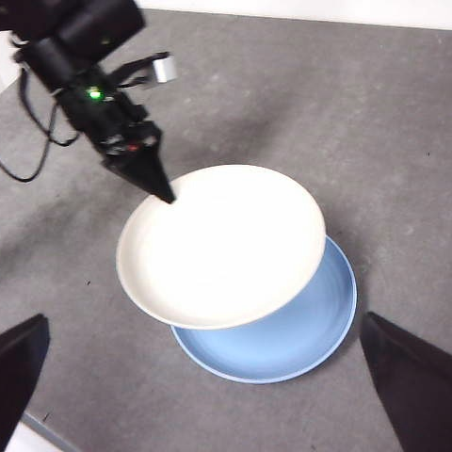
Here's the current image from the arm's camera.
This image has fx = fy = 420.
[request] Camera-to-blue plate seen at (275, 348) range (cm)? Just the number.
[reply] 43.4
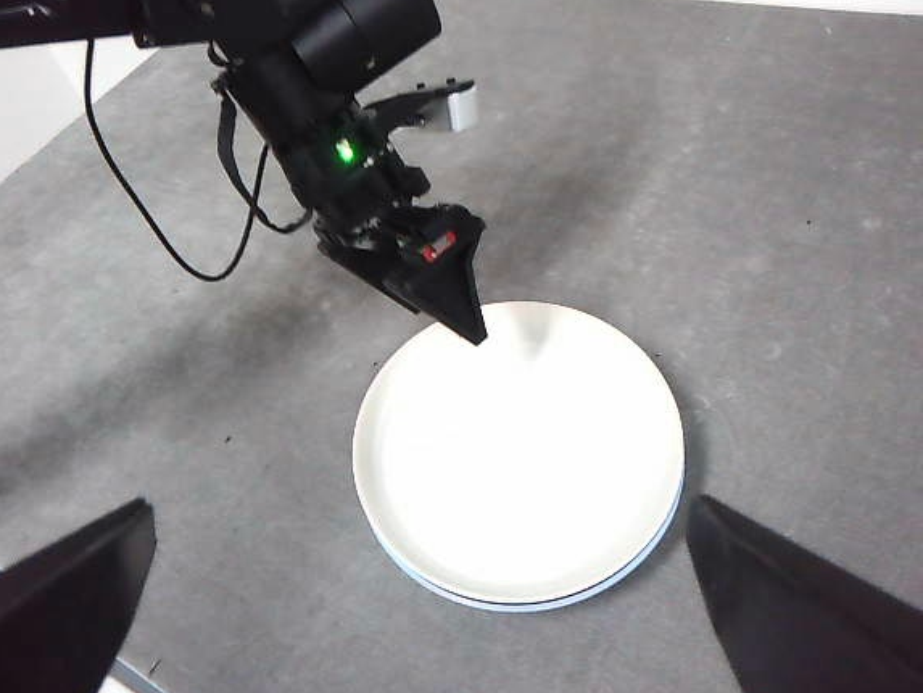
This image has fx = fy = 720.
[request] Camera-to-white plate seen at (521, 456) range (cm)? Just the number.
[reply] 47.5
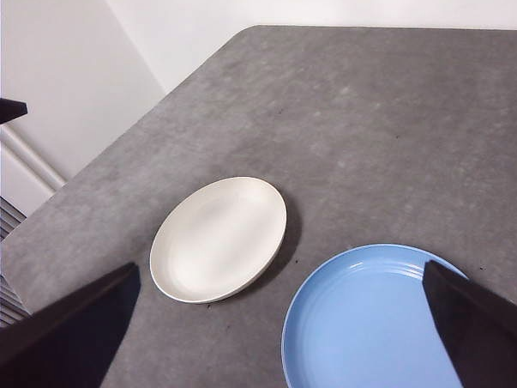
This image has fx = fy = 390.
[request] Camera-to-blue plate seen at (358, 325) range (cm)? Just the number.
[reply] 39.7
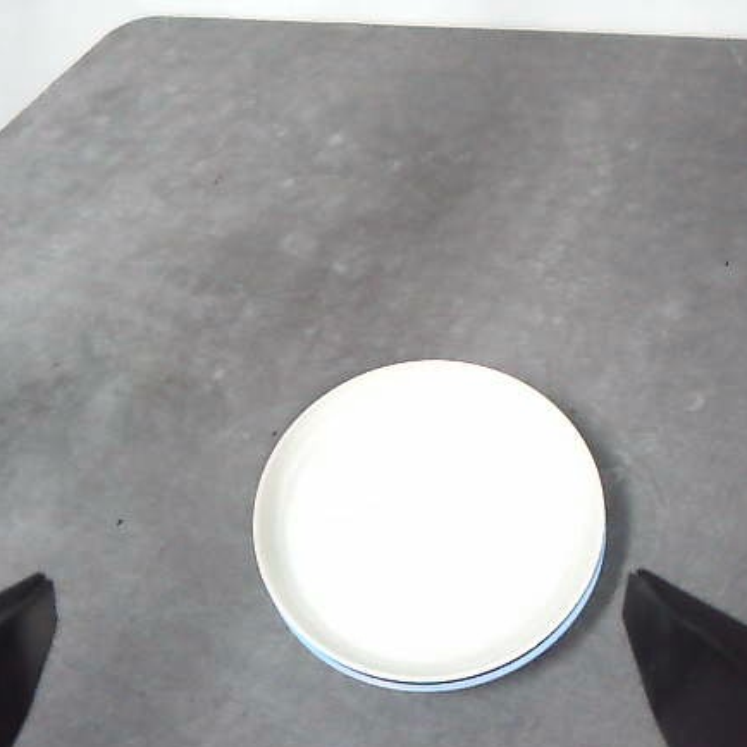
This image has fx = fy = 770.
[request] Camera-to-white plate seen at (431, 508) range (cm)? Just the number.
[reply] 48.1
